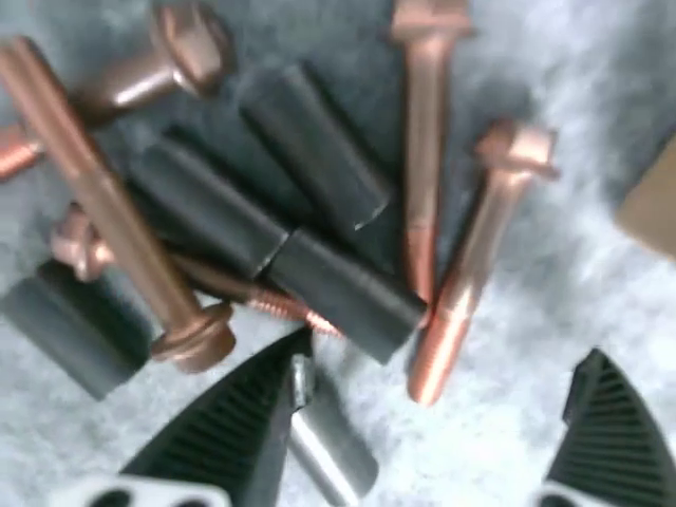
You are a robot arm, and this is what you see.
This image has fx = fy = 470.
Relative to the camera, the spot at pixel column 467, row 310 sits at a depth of 11.8 centimeters.
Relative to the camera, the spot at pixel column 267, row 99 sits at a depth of 9.8 centimeters.
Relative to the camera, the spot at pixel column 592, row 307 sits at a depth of 12.4 centimeters.
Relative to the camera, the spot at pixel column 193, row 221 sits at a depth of 10.5 centimeters.
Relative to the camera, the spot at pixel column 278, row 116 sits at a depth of 9.9 centimeters.
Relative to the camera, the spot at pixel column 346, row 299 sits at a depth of 10.8 centimeters.
